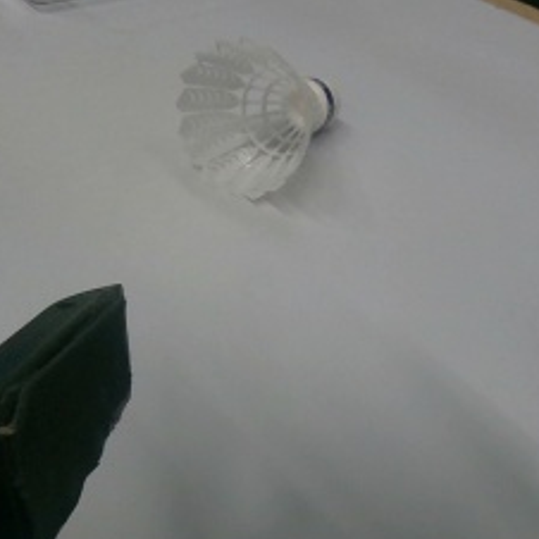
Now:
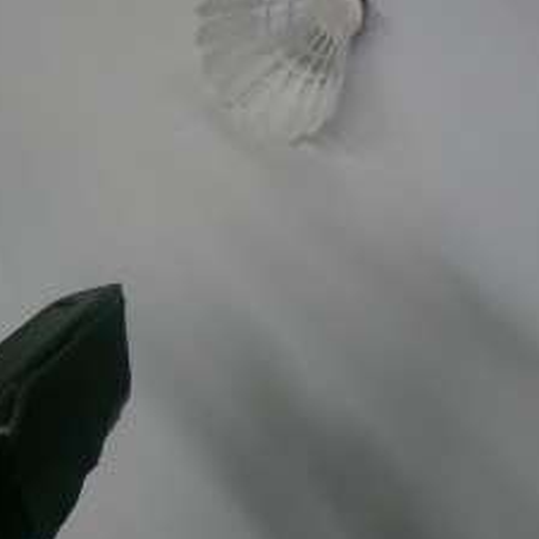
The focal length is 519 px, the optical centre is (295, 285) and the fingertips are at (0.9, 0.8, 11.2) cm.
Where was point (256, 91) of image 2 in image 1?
[226, 160]
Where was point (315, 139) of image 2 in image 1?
[278, 202]
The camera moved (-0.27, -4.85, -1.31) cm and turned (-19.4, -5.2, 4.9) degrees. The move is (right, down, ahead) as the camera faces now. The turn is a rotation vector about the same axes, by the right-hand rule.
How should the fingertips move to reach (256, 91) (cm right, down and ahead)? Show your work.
In image 1: (226, 160)
Lens distortion: small
With the camera's turn undone = (226, 160) rotated by (19.4, 5.2, -4.9) degrees = (247, -43)
Shift in y = -43 - 91 = -134 px
Pixels from centre = -43 - 285 = -328 px
Depth = (focal length * move down - pixels from centre * move ahead) / shift = (519 * (-4.85) - (-328) * (-1.31)) / (-134) = (-2517.15 - 429.68) / (-134) = -2946.83 / (-134) = 22.0 cm
Right of the camera = (x - centre x) * depth / focal length = (256 - 295) * 22.0 / 519 = -1.7 cm
Down from the camera = (y - centre y) * depth / focal length = (91 - 285) * 22.0 / 519 = -8.2 cm
Offset = (right, down, depth) - fingertips = (-1.7, -8.2, 22.0) - (0.9, 0.8, 11.2) = (-2.6, -9.0, 10.8) cm
Between the fingers? no
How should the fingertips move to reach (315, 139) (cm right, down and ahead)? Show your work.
In image 1: (278, 202)
Lens distortion: small
With the camera's turn undone = (278, 202) rotated by (19.4, 5.2, -4.9) degrees = (310, 3)
Shift in y = 3 - 139 = -136 px
Pixels from centre = 3 - 285 = -282 px
Depth = (focal length * move down - pixels from centre * move ahead) / shift = (519 * (-4.85) - (-282) * (-1.31)) / (-136) = (-2517.15 - 369.42) / (-136) = -2886.57 / (-136) = 21.2 cm
Right of the camera = (x - centre x) * depth / focal length = (315 - 295) * 21.2 / 519 = 0.8 cm
Down from the camera = (y - centre y) * depth / focal length = (139 - 285) * 21.2 / 519 = -6.0 cm
Offset = (right, down, depth) - fingertips = (0.8, -6.0, 21.2) - (0.9, 0.8, 11.2) = (-0.1, -6.8, 10.0) cm
Between the fingers? no
